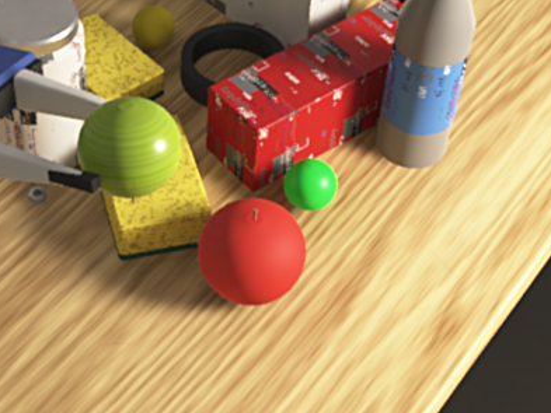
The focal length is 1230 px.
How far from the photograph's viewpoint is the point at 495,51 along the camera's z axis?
3.800 ft

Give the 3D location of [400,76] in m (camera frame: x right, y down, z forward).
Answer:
(0.099, -0.104, 0.985)

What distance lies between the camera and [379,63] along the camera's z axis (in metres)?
1.027

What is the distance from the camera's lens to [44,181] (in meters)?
0.720

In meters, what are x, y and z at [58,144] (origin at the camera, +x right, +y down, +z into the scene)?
(-0.176, -0.050, 0.983)

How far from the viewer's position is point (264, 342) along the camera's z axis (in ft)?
3.012

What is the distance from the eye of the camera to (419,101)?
99.1 centimetres

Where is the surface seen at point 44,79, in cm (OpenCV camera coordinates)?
(-15.0, -8.3, 78.9)

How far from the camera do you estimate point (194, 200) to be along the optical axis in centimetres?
95.3

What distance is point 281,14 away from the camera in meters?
1.105

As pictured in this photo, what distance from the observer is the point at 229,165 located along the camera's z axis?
3.374 feet

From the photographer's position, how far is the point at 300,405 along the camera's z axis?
88.4cm
